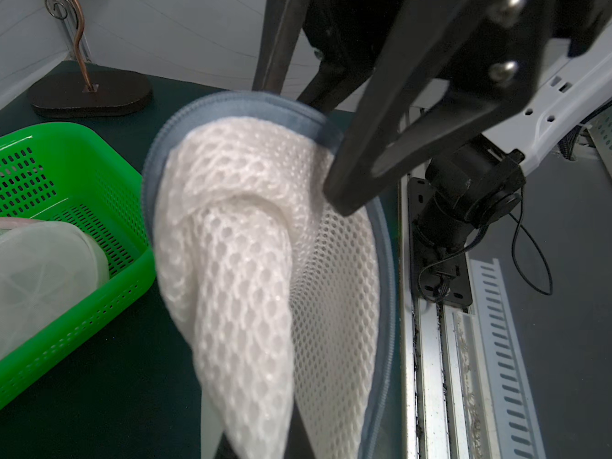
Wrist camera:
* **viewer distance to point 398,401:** 0.335 m
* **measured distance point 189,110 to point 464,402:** 0.383 m
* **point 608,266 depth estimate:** 0.482 m
